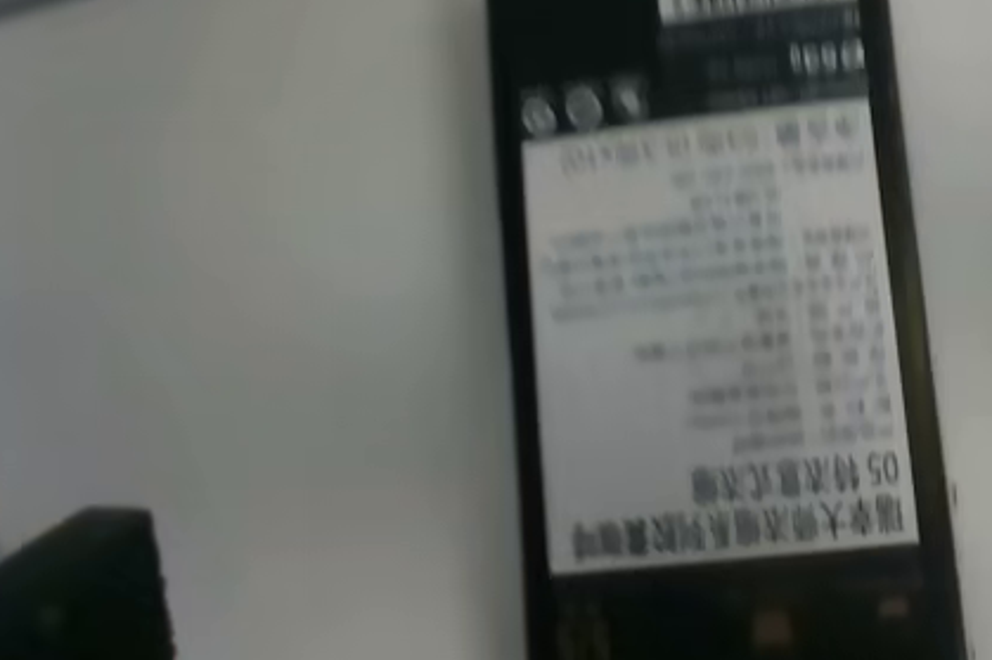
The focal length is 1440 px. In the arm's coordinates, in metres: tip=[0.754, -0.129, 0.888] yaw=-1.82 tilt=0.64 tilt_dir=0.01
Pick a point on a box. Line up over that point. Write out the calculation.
Box: pixel (716, 377)
Going straight down, the gripper lands at: (821, 604)
Gap right in the image: about -0.014 m
Gap up in the image: about 0.032 m
Image right, in the arm's axes = (cos(yaw), sin(yaw)) = (cos(-1.82), sin(-1.82)) = (-0.247, -0.969)
Image up, in the arm's axes = (-sin(yaw), cos(yaw)) = (0.969, -0.247)
Move = gap right * image right + gap up * image up = -0.014 * (-0.247, -0.969) + 0.032 * (0.969, -0.247) = (0.034, 0.006) m
New position = tip + move = (0.754, -0.129) + (0.034, 0.006) = (0.788, -0.123) m
Length of the move = sqrt(0.034^2 + 0.006^2) = 0.035 m
Already lined up (within 0.02 m)? 0.035 >= 0.02, so no
